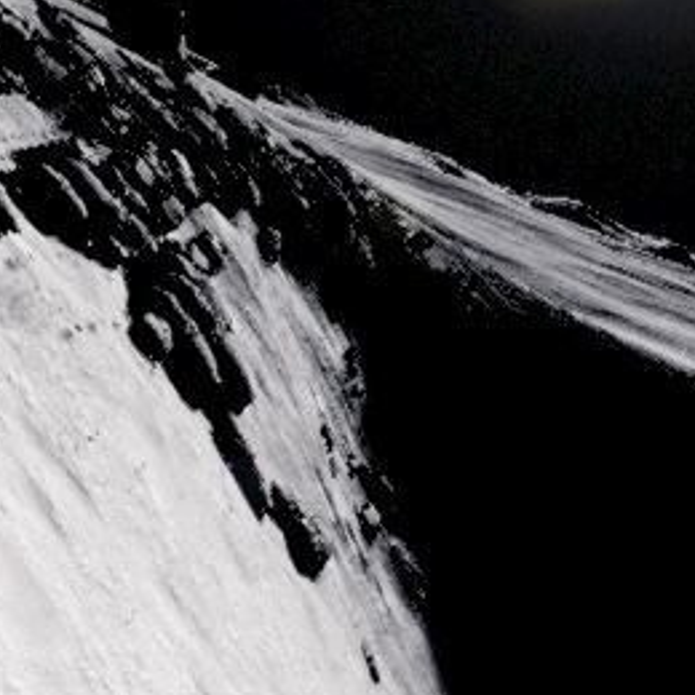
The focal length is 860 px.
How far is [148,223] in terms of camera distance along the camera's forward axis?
17789 mm

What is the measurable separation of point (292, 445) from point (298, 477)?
35.2 inches

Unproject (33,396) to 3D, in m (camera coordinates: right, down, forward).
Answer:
(-3.33, 0.51, 8.91)

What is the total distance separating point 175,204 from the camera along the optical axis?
18.1m

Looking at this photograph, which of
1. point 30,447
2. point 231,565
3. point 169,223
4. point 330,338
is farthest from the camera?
point 330,338

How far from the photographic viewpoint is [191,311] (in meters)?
15.5

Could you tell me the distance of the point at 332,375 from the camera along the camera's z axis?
24.8m

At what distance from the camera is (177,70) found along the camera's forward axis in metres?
27.4

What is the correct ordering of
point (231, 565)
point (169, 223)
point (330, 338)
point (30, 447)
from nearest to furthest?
point (30, 447), point (231, 565), point (169, 223), point (330, 338)

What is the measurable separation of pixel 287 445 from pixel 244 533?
5169mm

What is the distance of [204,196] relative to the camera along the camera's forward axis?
867 inches

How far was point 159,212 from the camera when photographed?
1742 cm

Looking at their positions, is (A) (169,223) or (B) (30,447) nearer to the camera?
(B) (30,447)

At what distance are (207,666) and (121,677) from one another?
7.67ft

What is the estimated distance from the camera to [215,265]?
67.4ft

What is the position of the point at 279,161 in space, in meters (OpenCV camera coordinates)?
(-2.43, -6.38, 29.10)

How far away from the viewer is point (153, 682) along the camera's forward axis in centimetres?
769

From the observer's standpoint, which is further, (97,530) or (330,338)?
(330,338)

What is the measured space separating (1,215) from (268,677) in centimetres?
681

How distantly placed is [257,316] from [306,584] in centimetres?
761

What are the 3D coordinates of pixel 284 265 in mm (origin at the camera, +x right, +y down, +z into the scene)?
(-1982, -2481, 25713)

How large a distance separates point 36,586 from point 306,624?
835 cm
